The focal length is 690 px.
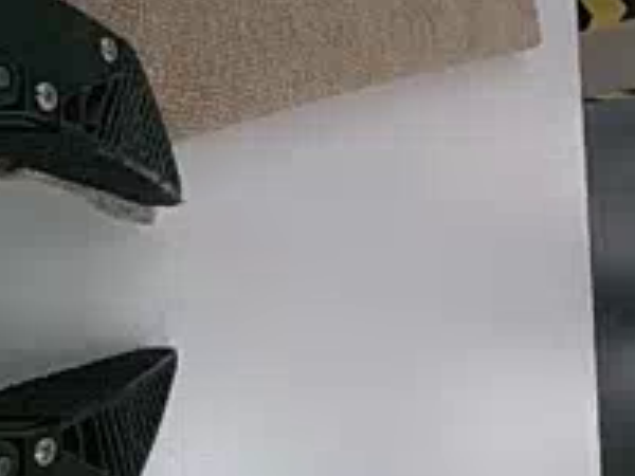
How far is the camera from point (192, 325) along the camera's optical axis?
0.231m

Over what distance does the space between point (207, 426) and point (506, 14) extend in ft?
1.011

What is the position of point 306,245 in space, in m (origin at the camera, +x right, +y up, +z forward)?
(-0.004, -0.003, 0.277)

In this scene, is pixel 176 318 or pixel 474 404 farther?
pixel 474 404

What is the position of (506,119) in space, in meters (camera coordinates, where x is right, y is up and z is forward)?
(0.119, 0.075, 0.427)

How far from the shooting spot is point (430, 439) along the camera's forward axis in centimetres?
32.7

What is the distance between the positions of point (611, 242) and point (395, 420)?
11.150 ft

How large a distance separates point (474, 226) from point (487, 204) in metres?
0.024

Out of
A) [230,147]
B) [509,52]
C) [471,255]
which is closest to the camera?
[230,147]

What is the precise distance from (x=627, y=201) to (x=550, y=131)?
3.578m

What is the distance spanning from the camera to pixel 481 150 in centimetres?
39.7

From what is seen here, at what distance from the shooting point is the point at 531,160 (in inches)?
17.77

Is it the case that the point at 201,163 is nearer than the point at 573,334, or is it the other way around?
the point at 201,163

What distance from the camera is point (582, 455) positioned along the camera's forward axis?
0.474 meters

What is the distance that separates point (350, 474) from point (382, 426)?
0.028 metres

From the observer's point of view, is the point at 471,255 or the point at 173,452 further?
the point at 471,255

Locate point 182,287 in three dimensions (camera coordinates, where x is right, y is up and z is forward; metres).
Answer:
(-0.043, -0.016, 0.230)

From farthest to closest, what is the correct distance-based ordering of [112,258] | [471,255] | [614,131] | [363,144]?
[614,131]
[471,255]
[363,144]
[112,258]

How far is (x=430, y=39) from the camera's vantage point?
338 millimetres

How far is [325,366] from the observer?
277mm

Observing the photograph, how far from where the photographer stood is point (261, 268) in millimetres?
258

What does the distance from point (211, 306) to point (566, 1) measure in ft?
1.404

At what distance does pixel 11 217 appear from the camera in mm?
196
